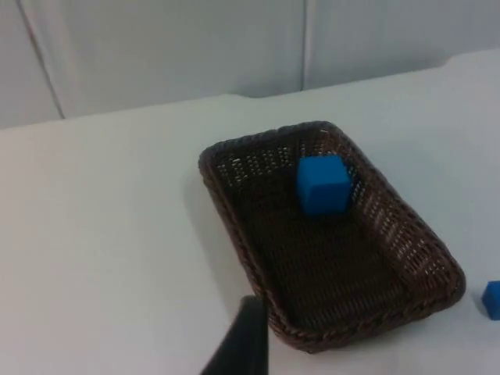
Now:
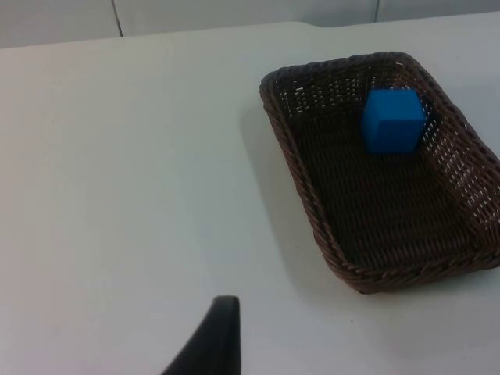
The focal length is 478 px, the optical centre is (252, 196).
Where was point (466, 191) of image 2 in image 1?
[394, 245]
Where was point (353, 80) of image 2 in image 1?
[285, 148]
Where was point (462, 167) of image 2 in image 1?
[388, 223]
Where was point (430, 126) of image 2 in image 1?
[356, 186]
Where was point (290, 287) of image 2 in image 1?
hidden
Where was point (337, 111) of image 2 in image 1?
[273, 177]
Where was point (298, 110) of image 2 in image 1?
[237, 179]
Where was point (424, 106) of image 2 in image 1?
[350, 169]
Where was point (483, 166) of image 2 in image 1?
[405, 222]
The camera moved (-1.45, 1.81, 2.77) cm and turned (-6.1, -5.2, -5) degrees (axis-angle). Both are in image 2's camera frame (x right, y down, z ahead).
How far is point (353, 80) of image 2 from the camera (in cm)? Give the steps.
In image 1: (285, 148)
Lens distortion: small
Without the rotation = (285, 148) rotated by (6.1, 5.2, 5) degrees = (336, 100)
Parallax in y = 100 - 80 = 20 px
Pixels from centre = 100 - 196 = -96 px
Depth = (focal length · move down - pixels from centre · move ahead) / parallax = (478 · 1.81 - (-96) · 2.77) / 20 = (865.18 - (-265.92)) / 20 = 1131.1 / 20 = 56.6 cm
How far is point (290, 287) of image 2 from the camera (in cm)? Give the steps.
In image 1: hidden, so can't triangulate
Depth by eye ≈ 44.6 cm
